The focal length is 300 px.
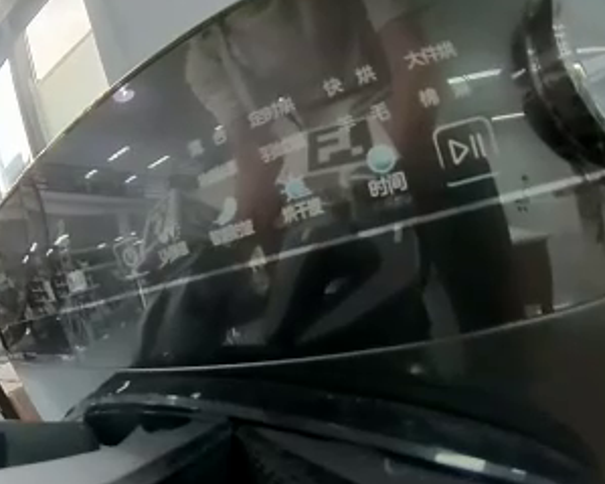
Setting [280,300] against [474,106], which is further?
[280,300]

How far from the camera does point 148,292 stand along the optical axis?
0.123m

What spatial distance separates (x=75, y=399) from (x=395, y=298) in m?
0.238

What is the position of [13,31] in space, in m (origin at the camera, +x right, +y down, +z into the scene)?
(-1.778, -1.485, 1.250)

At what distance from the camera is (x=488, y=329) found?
3.69 inches

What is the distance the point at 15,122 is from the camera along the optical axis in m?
1.415

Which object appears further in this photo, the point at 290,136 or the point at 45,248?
the point at 45,248

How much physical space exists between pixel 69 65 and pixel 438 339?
6.507 feet

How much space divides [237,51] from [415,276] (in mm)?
94

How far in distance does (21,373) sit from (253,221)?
0.314 meters

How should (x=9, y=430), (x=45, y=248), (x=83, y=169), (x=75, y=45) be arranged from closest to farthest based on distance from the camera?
(x=9, y=430), (x=83, y=169), (x=45, y=248), (x=75, y=45)

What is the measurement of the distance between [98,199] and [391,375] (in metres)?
0.147

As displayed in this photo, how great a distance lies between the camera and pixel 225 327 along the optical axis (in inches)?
4.54

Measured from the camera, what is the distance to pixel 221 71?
9.8cm

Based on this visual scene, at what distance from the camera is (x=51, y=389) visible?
7.33 inches

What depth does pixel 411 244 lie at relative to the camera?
9.5 cm

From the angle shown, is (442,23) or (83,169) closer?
(442,23)

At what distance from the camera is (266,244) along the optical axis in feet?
0.345

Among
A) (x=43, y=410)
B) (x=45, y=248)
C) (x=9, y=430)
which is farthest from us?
(x=43, y=410)

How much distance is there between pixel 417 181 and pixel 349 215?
23 mm

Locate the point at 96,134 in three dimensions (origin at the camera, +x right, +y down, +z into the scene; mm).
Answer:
(-90, -51, 115)

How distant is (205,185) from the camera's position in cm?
10.6

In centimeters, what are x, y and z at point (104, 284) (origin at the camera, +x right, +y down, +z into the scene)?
(-9.8, 2.0, 13.0)
